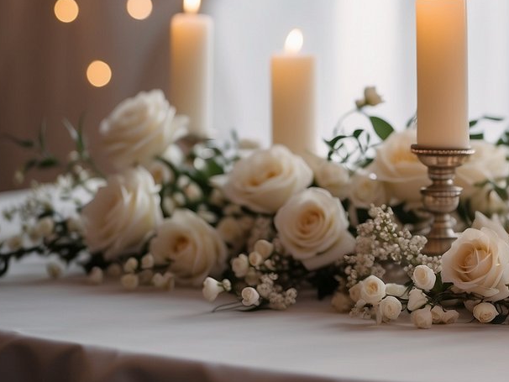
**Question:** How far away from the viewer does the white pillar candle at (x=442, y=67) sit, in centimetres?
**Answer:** Looks like 130.2 centimetres.

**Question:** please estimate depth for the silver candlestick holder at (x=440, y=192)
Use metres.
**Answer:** I'd estimate 1.319 metres.

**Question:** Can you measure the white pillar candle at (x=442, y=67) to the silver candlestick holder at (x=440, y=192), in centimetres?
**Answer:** Around 10.6 centimetres, point to point.

